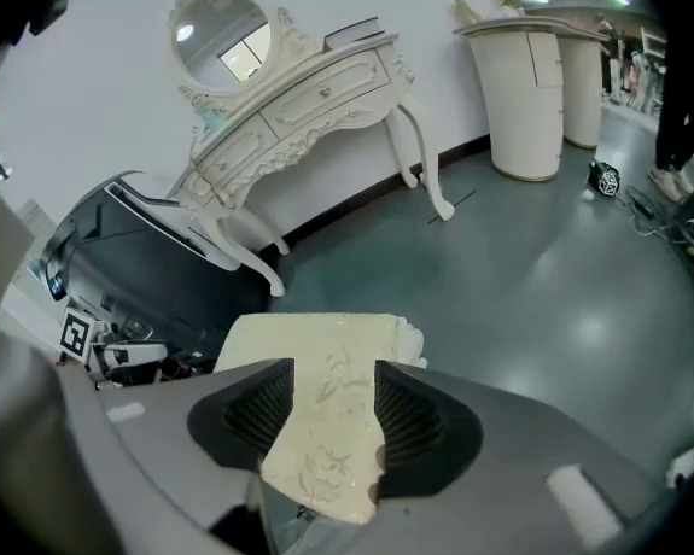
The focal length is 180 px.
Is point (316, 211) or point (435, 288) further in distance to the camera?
point (316, 211)

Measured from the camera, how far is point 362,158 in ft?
3.066

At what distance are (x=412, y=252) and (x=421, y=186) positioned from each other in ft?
1.711

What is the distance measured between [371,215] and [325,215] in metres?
0.308

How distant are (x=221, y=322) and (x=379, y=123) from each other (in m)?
1.272

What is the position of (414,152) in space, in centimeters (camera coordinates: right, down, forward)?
(41.4, -74.6, 94.2)

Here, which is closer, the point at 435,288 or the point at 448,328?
the point at 448,328

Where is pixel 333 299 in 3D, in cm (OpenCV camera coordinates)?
(-6.2, 10.5, 84.7)

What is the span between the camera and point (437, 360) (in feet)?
1.725

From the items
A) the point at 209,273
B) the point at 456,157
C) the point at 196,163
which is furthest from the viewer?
the point at 456,157

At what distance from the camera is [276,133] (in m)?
0.468

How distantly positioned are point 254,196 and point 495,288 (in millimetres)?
1279

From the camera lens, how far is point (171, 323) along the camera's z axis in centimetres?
53.0

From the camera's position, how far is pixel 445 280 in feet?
2.152

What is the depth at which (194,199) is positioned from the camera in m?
0.537

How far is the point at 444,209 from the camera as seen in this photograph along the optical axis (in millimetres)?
756

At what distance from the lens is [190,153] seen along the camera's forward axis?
419mm

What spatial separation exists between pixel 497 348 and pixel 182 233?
1.323m

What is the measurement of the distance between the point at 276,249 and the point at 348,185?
2.215 ft

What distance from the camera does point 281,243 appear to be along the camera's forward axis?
1.185 m

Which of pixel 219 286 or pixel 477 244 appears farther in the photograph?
pixel 219 286

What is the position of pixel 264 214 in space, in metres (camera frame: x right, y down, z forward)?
(-0.528, -0.412, 1.077)

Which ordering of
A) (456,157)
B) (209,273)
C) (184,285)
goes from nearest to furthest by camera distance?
(184,285) < (209,273) < (456,157)
